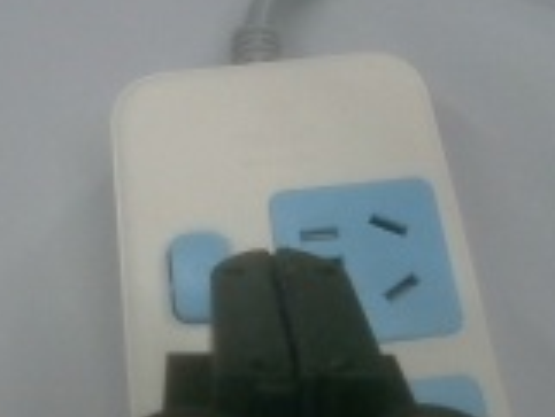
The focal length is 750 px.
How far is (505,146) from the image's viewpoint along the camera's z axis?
7.98 inches

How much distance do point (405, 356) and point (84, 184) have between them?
0.092m

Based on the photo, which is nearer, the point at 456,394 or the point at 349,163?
the point at 456,394

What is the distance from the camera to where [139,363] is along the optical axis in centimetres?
14.2

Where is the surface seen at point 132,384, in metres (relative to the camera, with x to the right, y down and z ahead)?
(-0.028, 0.034, 0.141)

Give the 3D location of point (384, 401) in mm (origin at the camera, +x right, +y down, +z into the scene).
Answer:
(11, 21, 79)

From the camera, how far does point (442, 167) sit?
0.537 ft

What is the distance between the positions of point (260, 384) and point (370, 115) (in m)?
0.100

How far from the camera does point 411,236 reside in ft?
0.511

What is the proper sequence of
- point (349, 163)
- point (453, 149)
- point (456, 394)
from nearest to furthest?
point (456, 394)
point (349, 163)
point (453, 149)

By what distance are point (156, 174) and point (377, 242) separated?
4.8cm

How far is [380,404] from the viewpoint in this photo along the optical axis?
79 mm

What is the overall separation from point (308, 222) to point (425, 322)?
0.031 m

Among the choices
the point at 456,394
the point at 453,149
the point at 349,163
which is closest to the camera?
the point at 456,394

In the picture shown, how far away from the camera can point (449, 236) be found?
157 mm

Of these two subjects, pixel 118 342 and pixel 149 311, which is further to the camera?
pixel 118 342

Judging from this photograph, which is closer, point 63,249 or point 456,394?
point 456,394

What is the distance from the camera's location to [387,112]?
6.66 inches

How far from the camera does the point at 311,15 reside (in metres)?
0.216

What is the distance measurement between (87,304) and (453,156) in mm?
100

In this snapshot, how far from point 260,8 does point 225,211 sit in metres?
0.066

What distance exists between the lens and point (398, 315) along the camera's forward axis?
0.486 ft

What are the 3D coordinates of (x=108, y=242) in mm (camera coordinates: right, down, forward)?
(-42, 9, 182)
